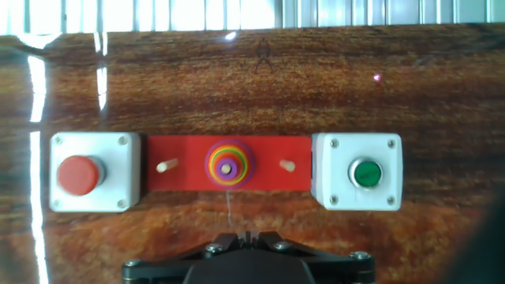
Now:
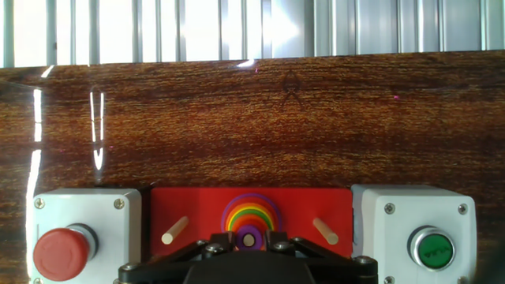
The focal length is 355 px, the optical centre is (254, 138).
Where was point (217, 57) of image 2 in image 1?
[202, 28]
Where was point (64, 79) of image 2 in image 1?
[73, 44]
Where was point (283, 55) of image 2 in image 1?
[257, 26]
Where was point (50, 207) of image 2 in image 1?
[66, 142]
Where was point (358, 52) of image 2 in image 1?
[318, 24]
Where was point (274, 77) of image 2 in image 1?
[250, 45]
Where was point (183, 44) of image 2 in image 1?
[173, 15]
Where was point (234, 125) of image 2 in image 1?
[216, 85]
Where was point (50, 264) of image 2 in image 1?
[71, 181]
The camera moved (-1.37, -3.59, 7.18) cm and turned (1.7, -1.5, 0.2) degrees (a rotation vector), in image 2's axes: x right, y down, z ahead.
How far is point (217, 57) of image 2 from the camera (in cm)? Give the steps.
Match in image 1: (202, 28)
Lens distortion: small
Corrected for the turn = (202, 28) rotated by (-1.7, 1.5, -0.2) degrees = (212, 40)
Shift in y = 40 - 57 = -17 px
Pixels from centre = 40 - 138 = -98 px
Depth = (focal length * move down - pixels from centre * move ahead) / shift = (355 * (-3.59) - (-98) * 7.18) / (-17) = (-1274.45 - (-703.64)) / (-17) = -570.81 / (-17) = 33.6 cm
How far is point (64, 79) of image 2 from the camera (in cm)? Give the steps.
Match in image 1: (73, 44)
Lens distortion: small
Corrected for the turn = (73, 44) rotated by (-1.7, 1.5, -0.2) degrees = (86, 57)
Shift in x = 86 - 64 = 22 px
Pixels from centre = 86 - 254 = -168 px
Depth = (focal length * move right - pixels from centre * move ahead) / shift = (355 * (-1.37) - (-168) * 7.18) / 22 = (-486.35 - (-1206.24)) / 22 = 719.89 / 22 = 32.7 cm
